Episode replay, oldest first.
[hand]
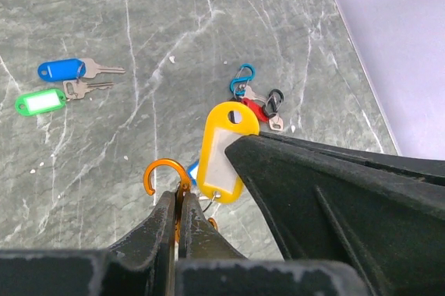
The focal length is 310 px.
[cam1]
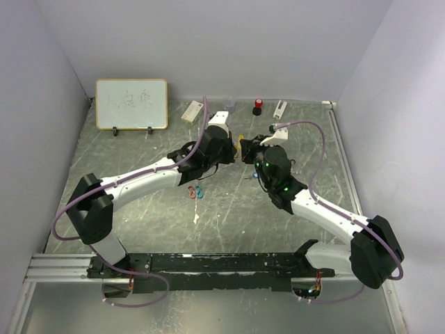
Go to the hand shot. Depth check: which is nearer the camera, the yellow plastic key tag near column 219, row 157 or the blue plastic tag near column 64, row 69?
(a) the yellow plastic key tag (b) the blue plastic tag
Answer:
a
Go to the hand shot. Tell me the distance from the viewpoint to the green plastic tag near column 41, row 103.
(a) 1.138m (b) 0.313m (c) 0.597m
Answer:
b
